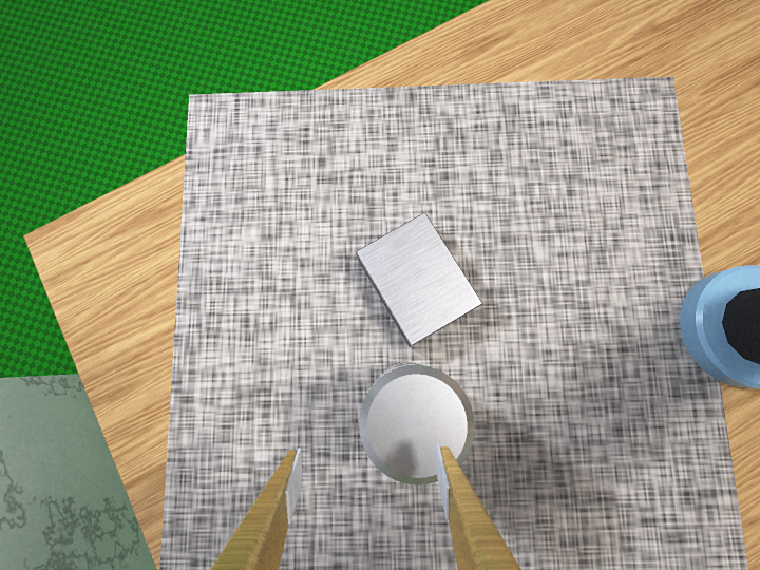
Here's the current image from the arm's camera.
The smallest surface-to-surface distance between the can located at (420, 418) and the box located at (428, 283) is 1.1 centimeters.
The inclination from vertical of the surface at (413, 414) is 90 degrees.
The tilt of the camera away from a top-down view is 10 degrees.
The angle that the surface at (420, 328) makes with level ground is 0 degrees.
